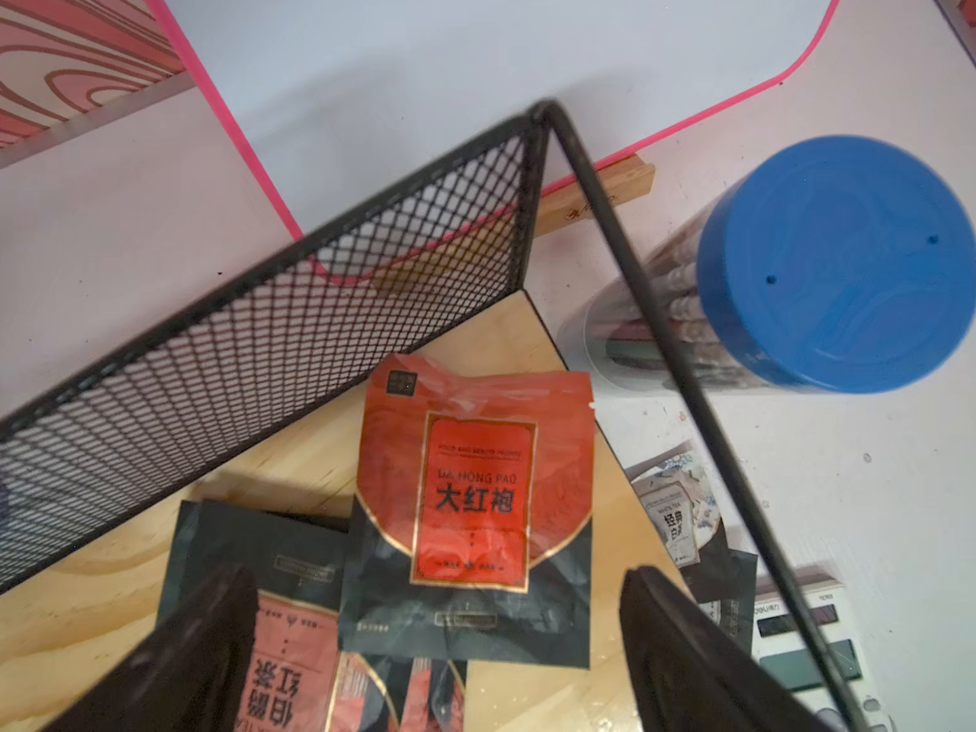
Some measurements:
Fingers up or down in cam image for the white calculator: down
jaw tips to the white calculator forward along the tool axis (millimeters): 105
the white calculator lateral displacement relative to the gripper (millimeters): 213 right
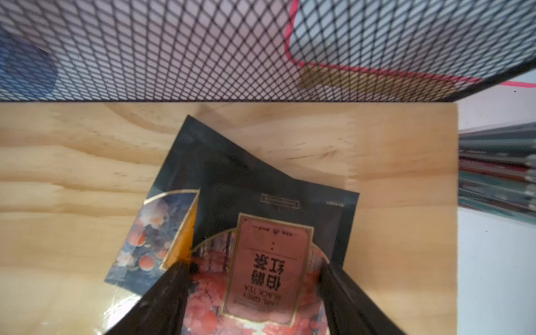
Fingers up or down in cam image for the red label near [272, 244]: up
the red label lateral displacement relative to the gripper (millimeters): 6 right
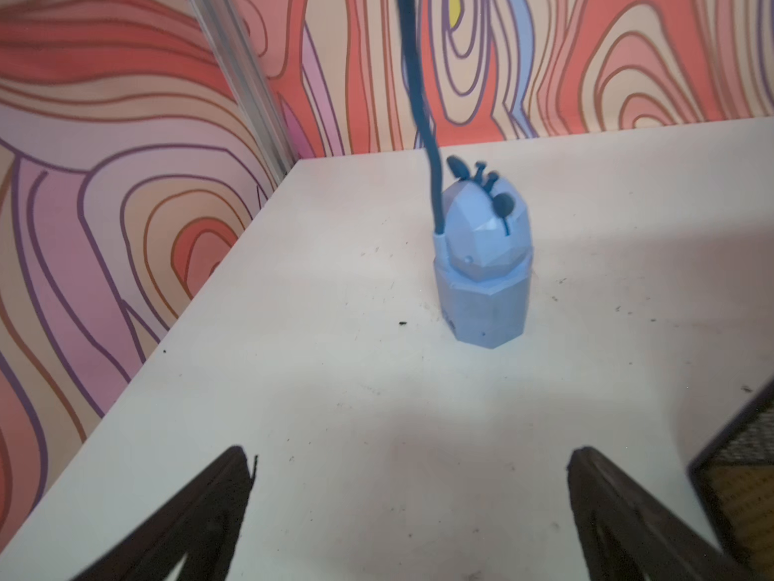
Fingers up or down in cam image for the small blue desk lamp: up
the small blue desk lamp lateral displacement relative to the gripper (millimeters): 37 right
